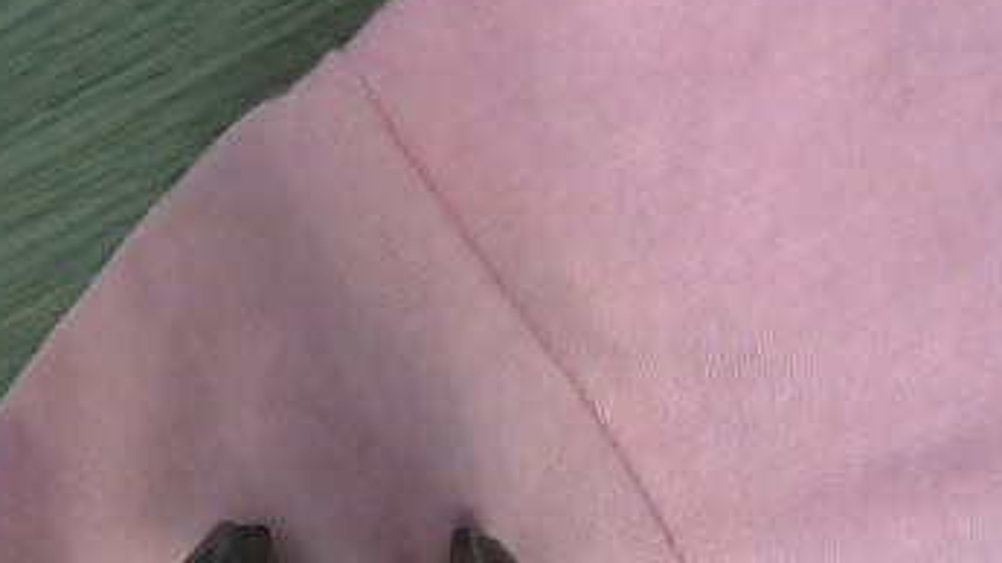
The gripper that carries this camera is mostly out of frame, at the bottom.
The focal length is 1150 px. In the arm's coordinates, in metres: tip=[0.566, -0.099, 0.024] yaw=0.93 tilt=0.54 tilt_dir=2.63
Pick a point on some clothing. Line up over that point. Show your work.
Clothing: pixel (791, 233)
Where the gripper would land: (359, 537)
Offset right in the image ≈ 0.051 m
Offset up in the image ≈ 0.042 m
Image right, in the arm's axes = (cos(yaw), sin(yaw)) = (cos(0.93), sin(0.93)) = (0.598, 0.802)
Image up, in the arm's axes = (-sin(yaw), cos(yaw)) = (-0.802, 0.598)
Move = offset right × image right + offset up × image up = 0.051 × (0.598, 0.802) + 0.042 × (-0.802, 0.598) = (-0.003, 0.066) m
Target = tip + move = (0.566, -0.099) + (-0.003, 0.066) = (0.563, -0.033) m
Length of the move = √((-0.003)² + 0.066²) = 0.066 m
Lined up before moving (within 0.02 m)? 0.066 ≥ 0.02, so no
